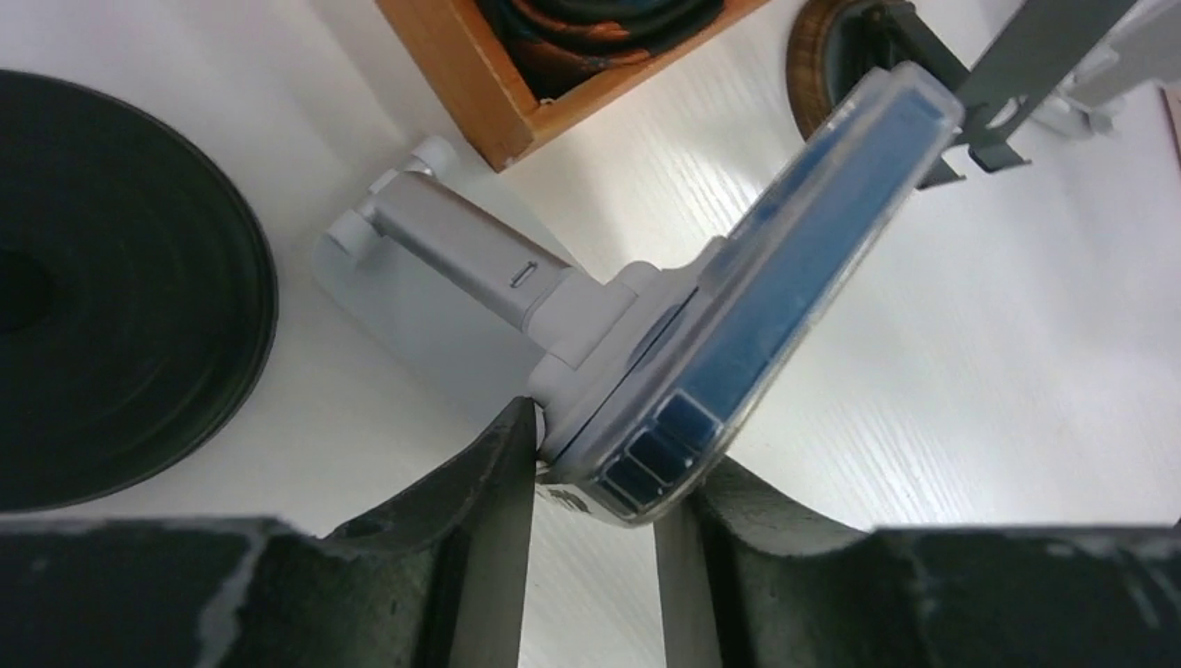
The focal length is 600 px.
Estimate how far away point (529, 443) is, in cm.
11.8
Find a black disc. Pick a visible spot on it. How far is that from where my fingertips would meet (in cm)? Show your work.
Where the fingertips would meet: pixel (592, 411), depth ≈ 14.9 cm
Black disc: pixel (137, 270), depth ≈ 15.6 cm
Ahead = object depth - fingertip depth = 15.6 - 14.9 = 0.7 cm
Right of the fingertips ≈ -11.9 cm
Down from the fingertips ≈ -3.6 cm
Straight-line distance = √(ahead² + right² + down²) = √(0.7² + (-11.9)² + (-3.6)²) = 12.5 cm
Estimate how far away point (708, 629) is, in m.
0.067
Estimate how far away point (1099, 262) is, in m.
0.363
